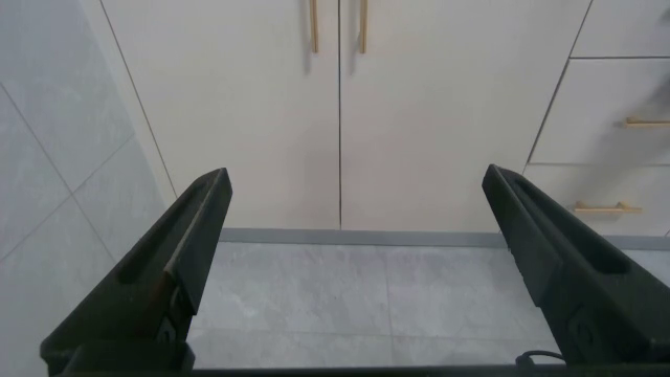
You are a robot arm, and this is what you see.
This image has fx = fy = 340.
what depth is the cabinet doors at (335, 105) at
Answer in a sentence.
It's about 682 millimeters away.

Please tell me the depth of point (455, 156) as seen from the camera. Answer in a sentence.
I'd estimate 757 millimeters.

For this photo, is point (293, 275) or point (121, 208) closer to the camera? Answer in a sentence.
That's point (121, 208).

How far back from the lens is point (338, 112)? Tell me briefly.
Approximately 692 millimeters.

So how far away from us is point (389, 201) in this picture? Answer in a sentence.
It's 851 millimeters away.

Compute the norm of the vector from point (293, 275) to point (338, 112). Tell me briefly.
Looks like 495 millimeters.

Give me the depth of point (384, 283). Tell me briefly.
Close to 937 millimeters.

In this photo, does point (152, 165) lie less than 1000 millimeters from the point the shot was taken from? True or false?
True

